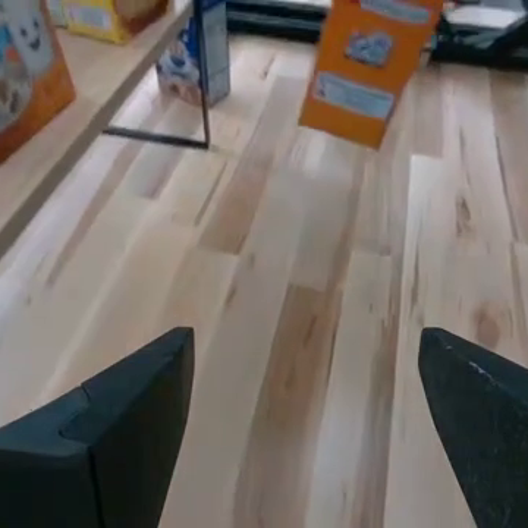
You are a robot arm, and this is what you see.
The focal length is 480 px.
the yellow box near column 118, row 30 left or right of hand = left
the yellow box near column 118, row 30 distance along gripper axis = 24.5 centimetres
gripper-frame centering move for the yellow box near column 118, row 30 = 11.0 centimetres left, 9.6 centimetres up
